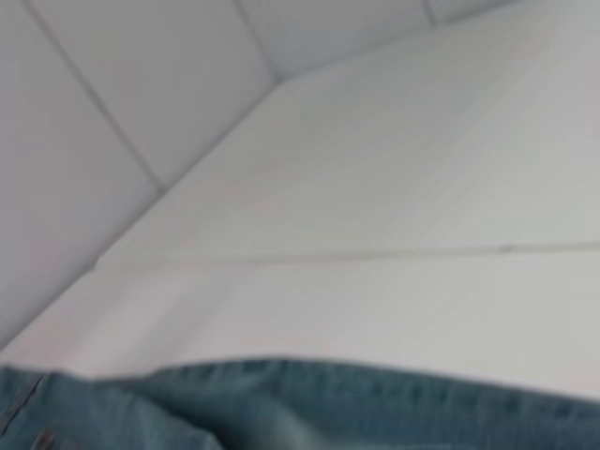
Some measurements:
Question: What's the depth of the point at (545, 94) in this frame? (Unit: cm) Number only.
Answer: 60.8

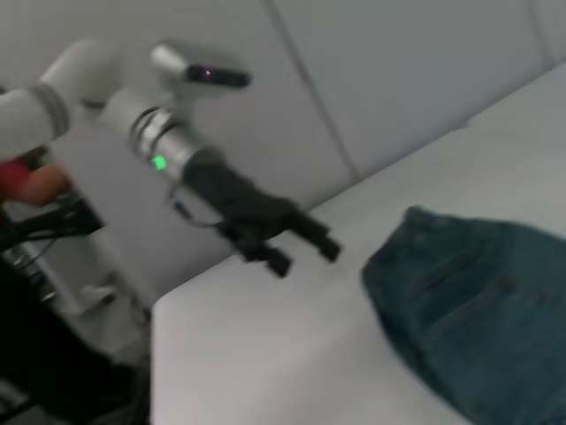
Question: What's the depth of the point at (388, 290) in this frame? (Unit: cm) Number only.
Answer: 48.9

